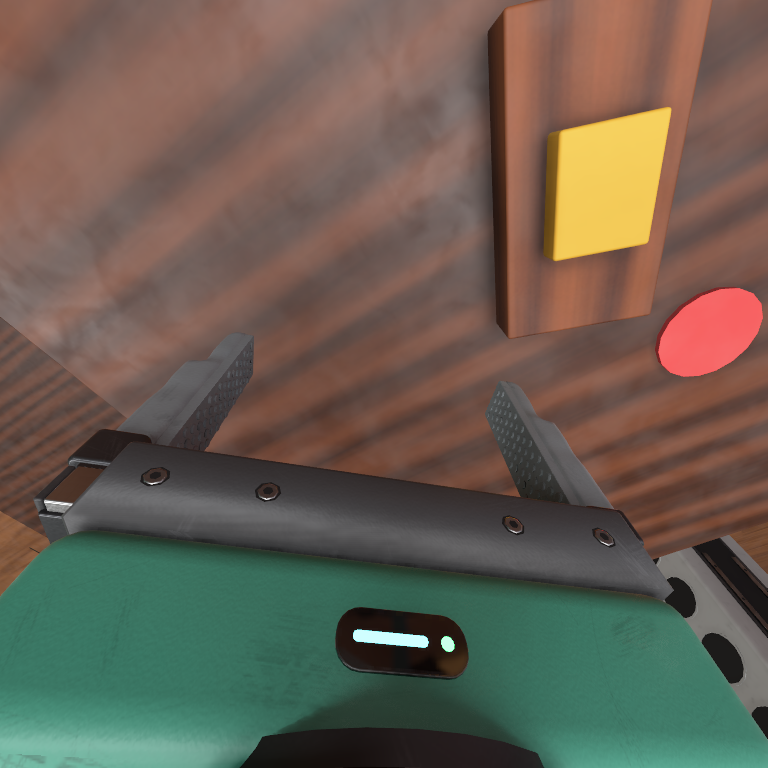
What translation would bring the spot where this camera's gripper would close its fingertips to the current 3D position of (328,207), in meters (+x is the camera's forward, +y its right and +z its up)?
(0.056, -0.031, 0.106)

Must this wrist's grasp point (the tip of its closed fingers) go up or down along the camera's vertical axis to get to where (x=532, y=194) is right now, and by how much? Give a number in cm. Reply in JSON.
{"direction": "up", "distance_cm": 9.9}

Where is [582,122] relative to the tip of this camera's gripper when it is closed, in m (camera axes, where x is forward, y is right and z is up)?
(0.011, 0.101, 0.126)

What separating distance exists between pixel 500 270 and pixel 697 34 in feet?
0.415

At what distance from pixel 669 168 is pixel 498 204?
8.5 centimetres

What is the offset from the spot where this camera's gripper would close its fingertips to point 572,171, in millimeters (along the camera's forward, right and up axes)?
(8, 94, 100)

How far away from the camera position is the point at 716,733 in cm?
4.9

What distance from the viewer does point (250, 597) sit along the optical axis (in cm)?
5.2

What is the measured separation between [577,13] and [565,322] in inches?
5.75

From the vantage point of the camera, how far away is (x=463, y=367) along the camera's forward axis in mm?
279

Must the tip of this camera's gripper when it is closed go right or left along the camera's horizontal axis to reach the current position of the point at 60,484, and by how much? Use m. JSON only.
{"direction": "left", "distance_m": 0.063}

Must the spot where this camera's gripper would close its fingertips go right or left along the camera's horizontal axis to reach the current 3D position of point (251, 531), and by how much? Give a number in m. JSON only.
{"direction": "left", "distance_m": 0.020}

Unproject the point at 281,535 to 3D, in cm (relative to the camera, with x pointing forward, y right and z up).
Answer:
(6.2, -1.8, -2.6)

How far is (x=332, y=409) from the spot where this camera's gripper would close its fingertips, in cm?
14.1

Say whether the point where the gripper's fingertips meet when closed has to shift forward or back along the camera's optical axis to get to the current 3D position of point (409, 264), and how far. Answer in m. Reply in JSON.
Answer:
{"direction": "forward", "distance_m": 0.074}

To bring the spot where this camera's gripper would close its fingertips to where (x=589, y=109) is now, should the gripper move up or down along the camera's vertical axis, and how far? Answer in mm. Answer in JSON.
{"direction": "up", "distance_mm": 130}

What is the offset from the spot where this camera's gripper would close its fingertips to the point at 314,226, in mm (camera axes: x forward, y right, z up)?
(62, -41, 97)

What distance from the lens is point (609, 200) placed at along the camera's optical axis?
0.179m

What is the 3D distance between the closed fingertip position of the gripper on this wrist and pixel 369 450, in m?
0.169

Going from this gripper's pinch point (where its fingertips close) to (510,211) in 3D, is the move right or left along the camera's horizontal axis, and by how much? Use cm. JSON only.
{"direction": "right", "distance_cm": 7.3}
